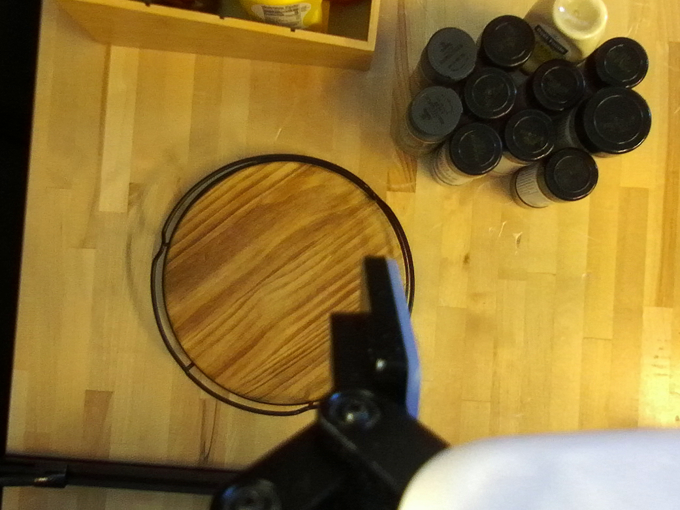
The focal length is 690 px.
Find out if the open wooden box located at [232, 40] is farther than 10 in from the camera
Yes.
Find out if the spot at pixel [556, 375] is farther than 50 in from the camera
No.
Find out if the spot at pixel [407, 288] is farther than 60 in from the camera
No.
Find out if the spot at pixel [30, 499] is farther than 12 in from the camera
Yes.
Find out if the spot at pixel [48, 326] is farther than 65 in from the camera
No.
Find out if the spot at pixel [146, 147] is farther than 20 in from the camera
Yes.
